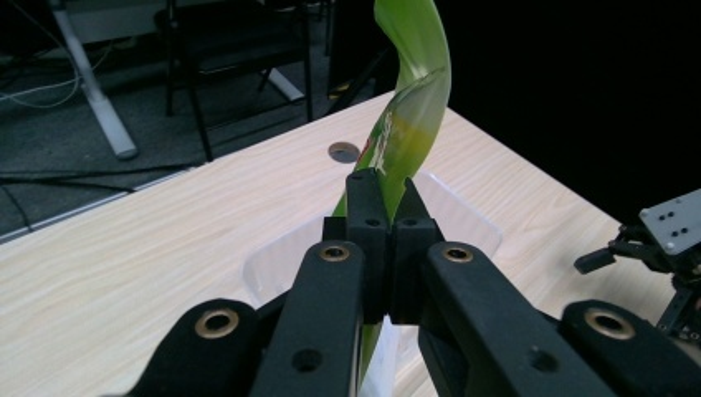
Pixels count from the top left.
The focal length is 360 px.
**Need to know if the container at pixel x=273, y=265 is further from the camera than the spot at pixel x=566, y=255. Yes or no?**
no

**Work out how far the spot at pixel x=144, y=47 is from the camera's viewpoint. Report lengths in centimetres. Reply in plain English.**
In this image, the depth of the spot at pixel x=144, y=47 is roughly 182.1 centimetres.

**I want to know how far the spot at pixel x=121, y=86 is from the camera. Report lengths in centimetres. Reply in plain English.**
The distance between the lens and the spot at pixel x=121, y=86 is 157.8 centimetres.

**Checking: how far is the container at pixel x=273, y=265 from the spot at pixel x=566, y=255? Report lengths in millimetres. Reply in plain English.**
Taking depth into account, the container at pixel x=273, y=265 and the spot at pixel x=566, y=255 are 382 millimetres apart.

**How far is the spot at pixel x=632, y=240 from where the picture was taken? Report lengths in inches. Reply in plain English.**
From the lens, the spot at pixel x=632, y=240 is about 15.6 inches away.

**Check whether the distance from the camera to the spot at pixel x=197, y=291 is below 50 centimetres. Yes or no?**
yes

